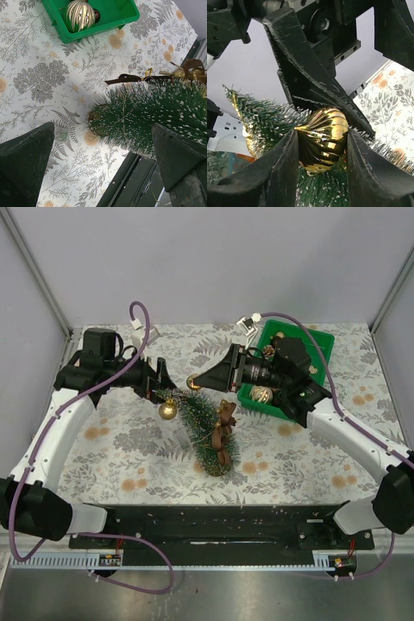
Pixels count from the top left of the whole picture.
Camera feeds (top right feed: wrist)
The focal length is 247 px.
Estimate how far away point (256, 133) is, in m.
0.202
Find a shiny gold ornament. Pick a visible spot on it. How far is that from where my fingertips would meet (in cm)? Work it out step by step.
Where the fingertips would meet: at (320, 136), depth: about 14.9 cm
Shiny gold ornament: at (321, 138), depth: about 13.1 cm
Ahead = object depth - fingertip depth = 13.1 - 14.9 = -1.8 cm
Right of the fingertips: about 0.1 cm
Down from the fingertips: about -0.1 cm
Distance = sqrt(ahead^2 + right^2 + down^2) = sqrt((-1.8)^2 + 0.1^2 + (-0.1)^2) = 1.8 cm
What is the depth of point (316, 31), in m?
0.226
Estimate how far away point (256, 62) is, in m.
0.725
